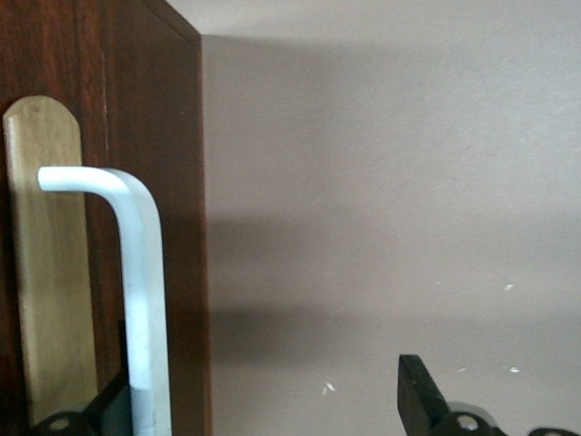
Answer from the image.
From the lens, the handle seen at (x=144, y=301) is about 4.7 in away.
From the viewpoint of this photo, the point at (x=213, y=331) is 11.3 in away.
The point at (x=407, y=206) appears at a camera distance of 10.1 in.
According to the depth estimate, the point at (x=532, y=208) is 9.6 in from the camera.
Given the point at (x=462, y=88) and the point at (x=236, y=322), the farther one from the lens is the point at (x=236, y=322).
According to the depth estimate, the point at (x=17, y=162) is 4.7 in from the camera.
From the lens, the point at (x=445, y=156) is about 9.9 in away.
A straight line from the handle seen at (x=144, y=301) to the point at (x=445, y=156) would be 7.9 in long.
